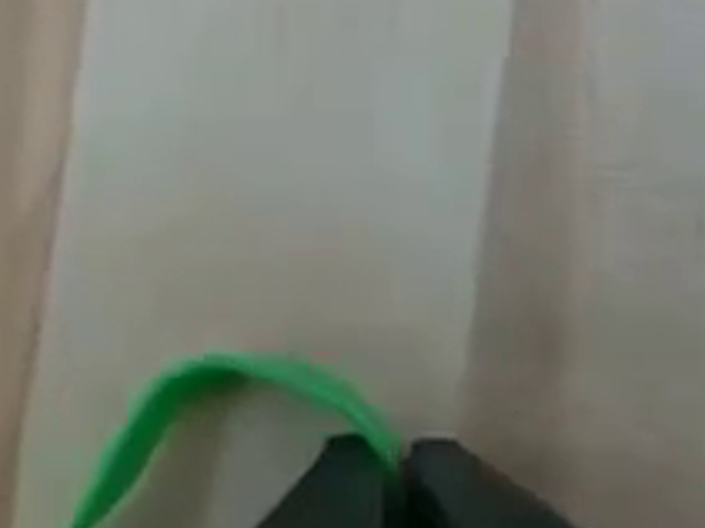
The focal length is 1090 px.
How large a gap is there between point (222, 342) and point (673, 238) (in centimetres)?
4.9

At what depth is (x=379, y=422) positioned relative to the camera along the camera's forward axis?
0.111 m

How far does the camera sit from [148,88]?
0.362 ft

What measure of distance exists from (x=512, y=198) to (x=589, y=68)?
16mm

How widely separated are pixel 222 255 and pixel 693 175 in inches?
1.99

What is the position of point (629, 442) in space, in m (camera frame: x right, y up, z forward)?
(0.029, -0.019, 0.114)

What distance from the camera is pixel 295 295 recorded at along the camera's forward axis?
0.111 m

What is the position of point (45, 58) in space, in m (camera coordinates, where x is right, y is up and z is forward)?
(-0.031, 0.021, 0.109)

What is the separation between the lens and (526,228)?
11.4 cm

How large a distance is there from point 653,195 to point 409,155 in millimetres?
26

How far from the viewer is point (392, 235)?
0.113 m

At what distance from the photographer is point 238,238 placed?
11.1 centimetres

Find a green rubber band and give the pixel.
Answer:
[121, 462]

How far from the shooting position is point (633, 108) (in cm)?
11.6

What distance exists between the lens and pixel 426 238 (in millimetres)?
113
